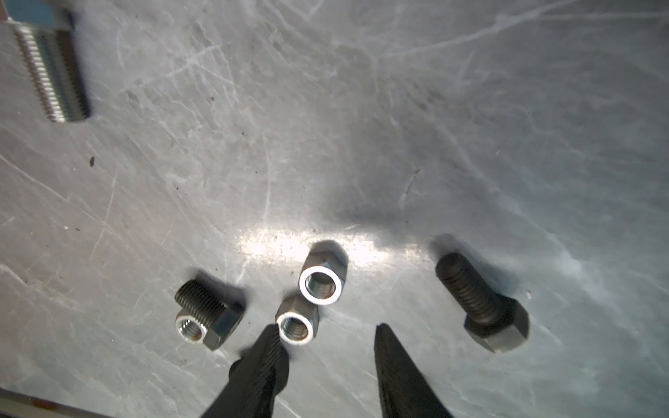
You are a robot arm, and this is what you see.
Question: Does the small silver nut seen at 321,282 fit in 1 cm of space side to side?
(A) Yes (B) No
Answer: (B) No

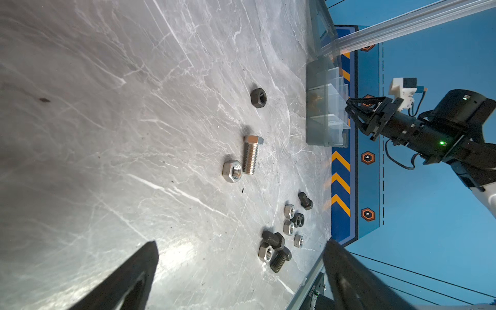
Question: Does the large silver nut seen at 233,169 fit in 3.8 cm of space side to side?
(A) No (B) Yes
Answer: (B) Yes

